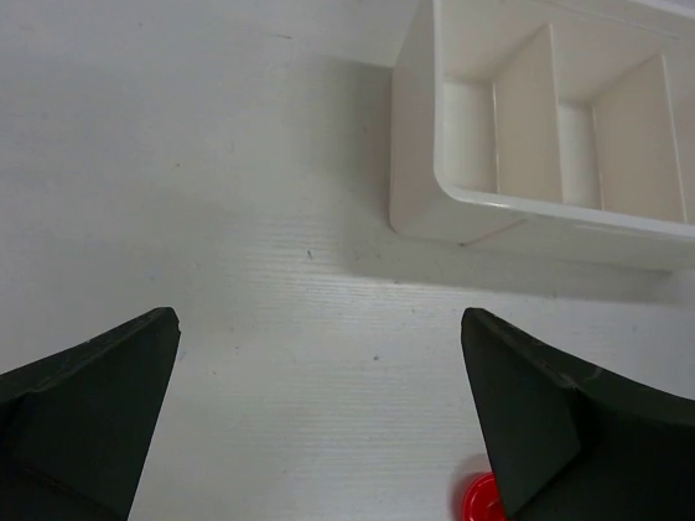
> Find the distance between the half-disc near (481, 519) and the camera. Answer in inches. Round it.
The depth is 11 in.
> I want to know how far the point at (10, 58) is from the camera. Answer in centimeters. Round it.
Approximately 27 cm.
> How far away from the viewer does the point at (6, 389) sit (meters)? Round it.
Around 0.08 m.
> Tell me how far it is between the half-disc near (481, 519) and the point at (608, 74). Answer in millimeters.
About 302 mm apart.
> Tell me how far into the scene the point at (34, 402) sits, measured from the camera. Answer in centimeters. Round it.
I'd estimate 8 cm.
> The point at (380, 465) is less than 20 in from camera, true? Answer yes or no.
yes
